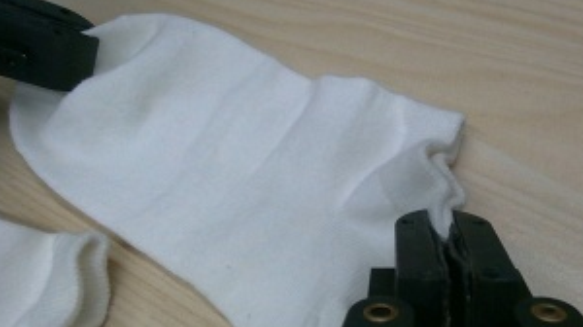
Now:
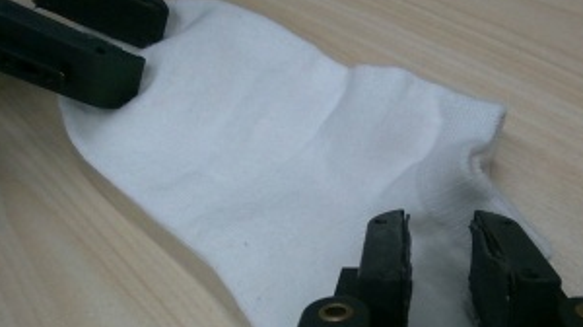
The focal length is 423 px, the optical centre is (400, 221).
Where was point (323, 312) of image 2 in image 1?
on the gripper
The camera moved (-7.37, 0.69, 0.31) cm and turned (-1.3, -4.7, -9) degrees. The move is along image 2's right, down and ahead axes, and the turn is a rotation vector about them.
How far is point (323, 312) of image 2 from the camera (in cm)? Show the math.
Same point in image 1: it moves with the camera, so can't triangulate
Depth by eye ≈ 6.9 cm
